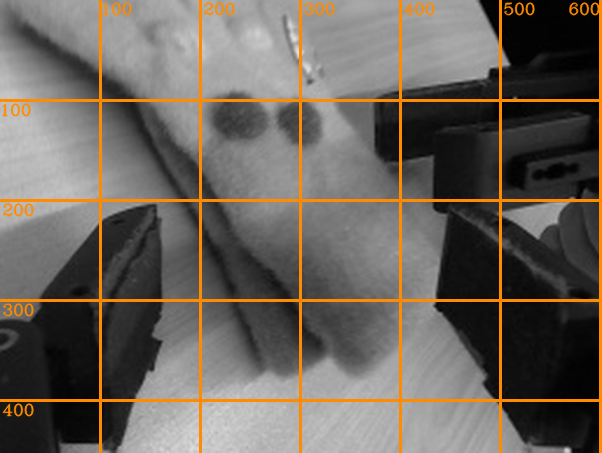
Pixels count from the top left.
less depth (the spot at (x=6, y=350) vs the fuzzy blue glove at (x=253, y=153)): The spot at (x=6, y=350)
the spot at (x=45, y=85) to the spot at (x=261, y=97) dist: 5 cm
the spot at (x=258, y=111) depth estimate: 11 cm
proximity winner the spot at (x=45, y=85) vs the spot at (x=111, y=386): The spot at (x=111, y=386)
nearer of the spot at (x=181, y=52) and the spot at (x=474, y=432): The spot at (x=181, y=52)
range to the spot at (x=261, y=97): 12 cm
